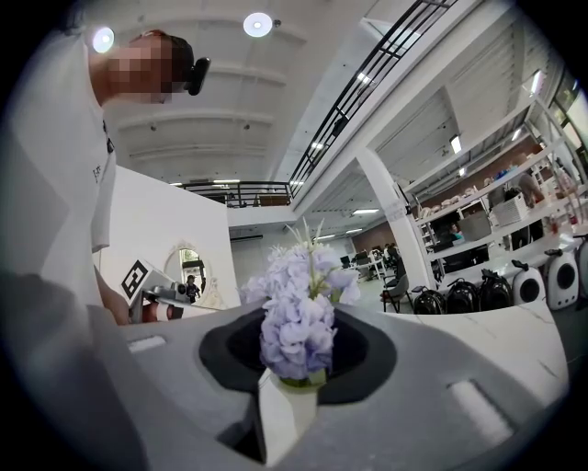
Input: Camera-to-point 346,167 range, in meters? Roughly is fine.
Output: 2.1 m.
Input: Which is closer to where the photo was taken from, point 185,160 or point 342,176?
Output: Point 342,176.
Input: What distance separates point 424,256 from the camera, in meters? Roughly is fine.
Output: 1.2 m.
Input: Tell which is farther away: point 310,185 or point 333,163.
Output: Point 310,185.
